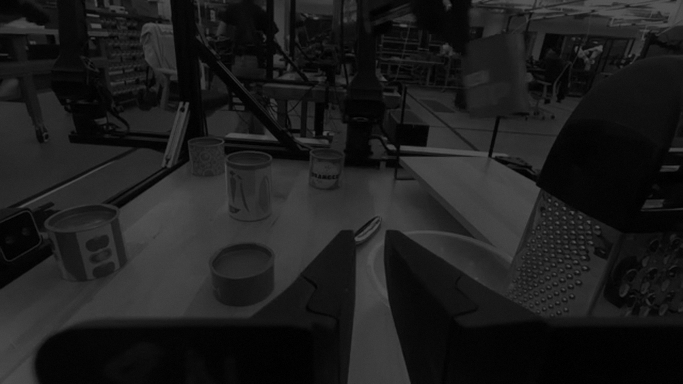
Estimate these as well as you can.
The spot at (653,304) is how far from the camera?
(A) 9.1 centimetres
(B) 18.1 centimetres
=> (B)
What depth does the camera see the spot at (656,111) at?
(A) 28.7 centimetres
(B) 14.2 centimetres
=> (B)
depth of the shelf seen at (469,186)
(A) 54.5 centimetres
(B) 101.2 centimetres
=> (A)
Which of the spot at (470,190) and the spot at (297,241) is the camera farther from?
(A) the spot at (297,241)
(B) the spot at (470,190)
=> (B)
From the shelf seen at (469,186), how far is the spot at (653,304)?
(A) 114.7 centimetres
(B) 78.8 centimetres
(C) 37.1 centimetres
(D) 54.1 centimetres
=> (C)
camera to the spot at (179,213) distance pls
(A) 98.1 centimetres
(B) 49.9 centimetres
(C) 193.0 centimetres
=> (B)
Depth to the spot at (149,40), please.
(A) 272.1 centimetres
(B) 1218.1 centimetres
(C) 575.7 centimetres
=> (A)
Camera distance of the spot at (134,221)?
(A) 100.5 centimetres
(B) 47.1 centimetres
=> (B)
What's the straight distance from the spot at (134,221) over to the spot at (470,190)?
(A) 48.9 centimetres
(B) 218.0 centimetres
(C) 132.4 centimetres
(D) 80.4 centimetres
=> (A)
